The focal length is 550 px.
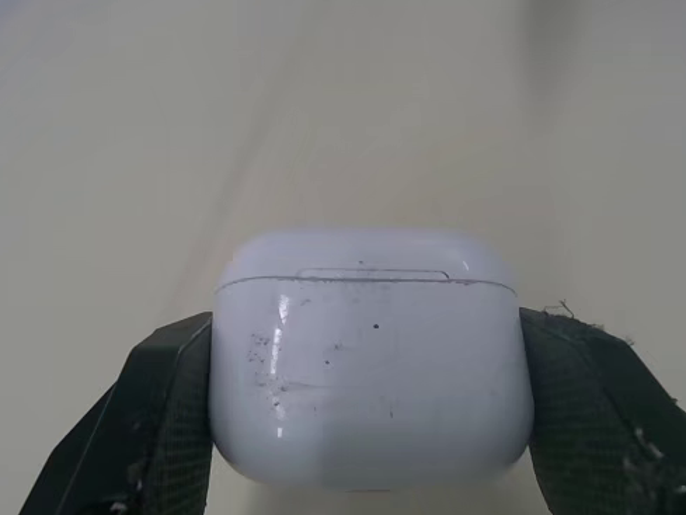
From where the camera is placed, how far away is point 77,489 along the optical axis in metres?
0.059

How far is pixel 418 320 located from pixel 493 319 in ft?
0.040

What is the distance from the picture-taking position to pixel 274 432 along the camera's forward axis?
0.075m

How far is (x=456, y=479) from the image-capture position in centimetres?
7.9

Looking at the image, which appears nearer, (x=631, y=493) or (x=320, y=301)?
(x=631, y=493)

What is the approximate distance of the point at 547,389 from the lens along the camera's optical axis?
82mm

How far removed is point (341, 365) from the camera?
0.078 meters

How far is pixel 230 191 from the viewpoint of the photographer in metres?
0.257

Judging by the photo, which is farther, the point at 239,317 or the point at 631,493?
the point at 239,317

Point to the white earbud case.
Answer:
(372, 359)

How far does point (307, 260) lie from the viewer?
8.6cm

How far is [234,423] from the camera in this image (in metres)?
0.078

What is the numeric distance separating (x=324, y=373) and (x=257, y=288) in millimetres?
18

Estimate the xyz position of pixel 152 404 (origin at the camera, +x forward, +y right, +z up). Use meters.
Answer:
(0.066, -0.024, -0.018)

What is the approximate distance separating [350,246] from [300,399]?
2.5 cm

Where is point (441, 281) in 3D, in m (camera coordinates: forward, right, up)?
(0.085, 0.015, -0.004)

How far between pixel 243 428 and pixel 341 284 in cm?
2.5
